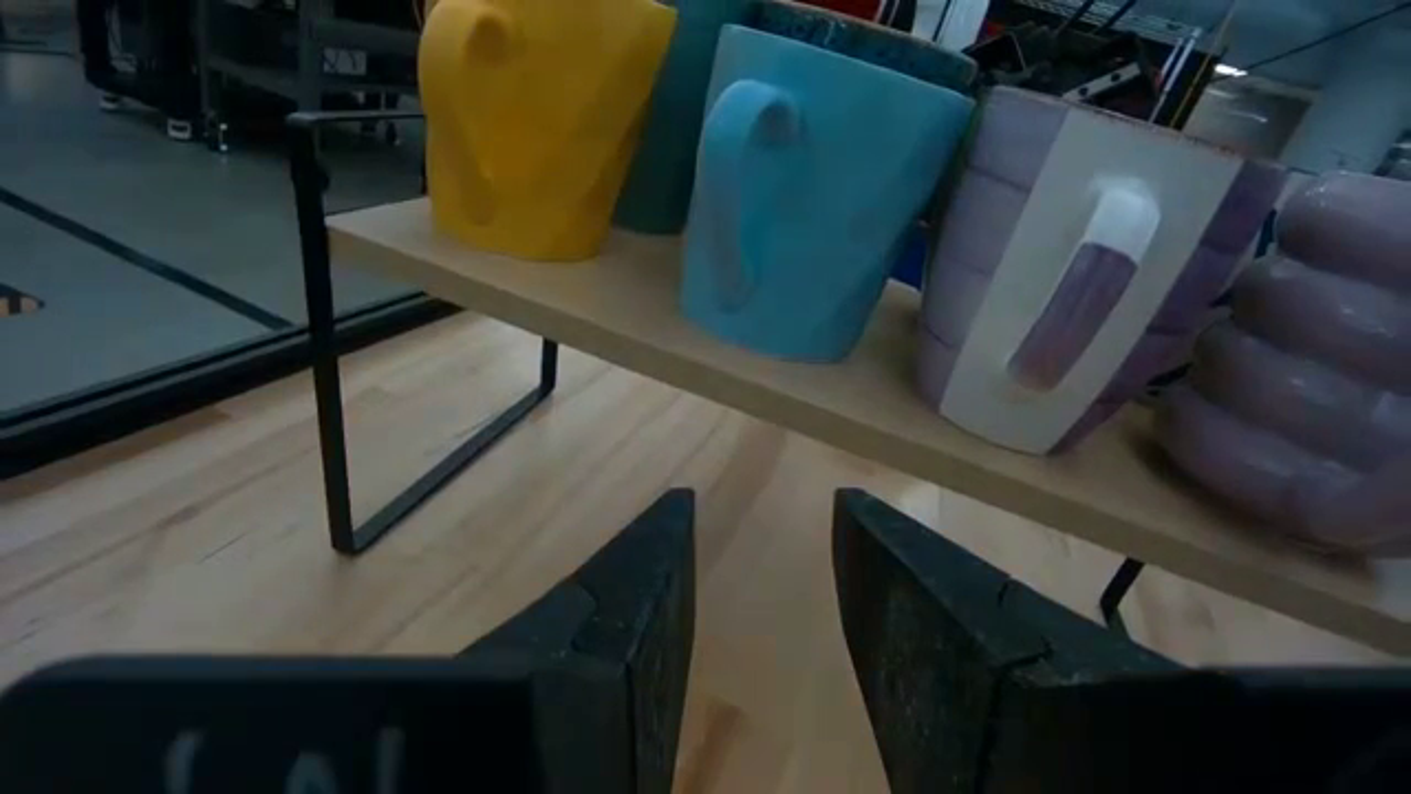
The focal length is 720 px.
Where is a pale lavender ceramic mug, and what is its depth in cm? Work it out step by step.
Location: (1286, 420)
Opposite edges: (1284, 210), (1284, 530)
Size in the image = 530 - 210 = 320 px
True size: about 9.9 cm
Depth = focal length * true size / size in the image = 720 * 9.9 / 320 = 22.3 cm
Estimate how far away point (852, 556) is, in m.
0.094
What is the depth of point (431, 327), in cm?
51.9
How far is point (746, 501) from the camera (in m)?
0.433
